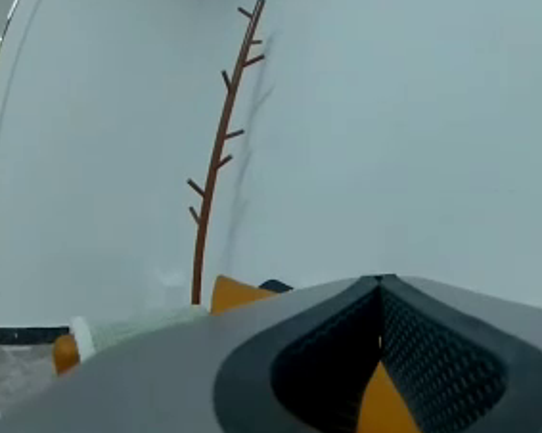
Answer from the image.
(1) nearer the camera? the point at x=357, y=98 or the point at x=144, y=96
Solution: point at x=357, y=98
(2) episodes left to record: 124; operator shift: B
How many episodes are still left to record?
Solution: 124 episodes
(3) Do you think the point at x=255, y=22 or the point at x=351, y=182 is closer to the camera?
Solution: point at x=351, y=182
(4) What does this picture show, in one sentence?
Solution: A wrist-camera view over a grey and black gripper towards a brown, branch-like rod with short pegs against a pale background.
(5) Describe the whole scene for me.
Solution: A thin brown rod with short twig-like pegs stands out against a plain pale surface, casting a faint shadow. The grey and black gripper fills the bottom of the frame, with orange parts showing in and behind it. At the lower left there's a pale cylindrical object with an orange-brown end, next to a dark strip.
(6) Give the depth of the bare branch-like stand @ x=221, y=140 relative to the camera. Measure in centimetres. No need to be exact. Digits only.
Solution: 107
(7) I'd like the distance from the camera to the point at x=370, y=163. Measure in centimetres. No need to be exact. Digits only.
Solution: 77
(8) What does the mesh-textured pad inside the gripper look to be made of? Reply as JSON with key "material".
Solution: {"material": "rubber or soft plastic"}
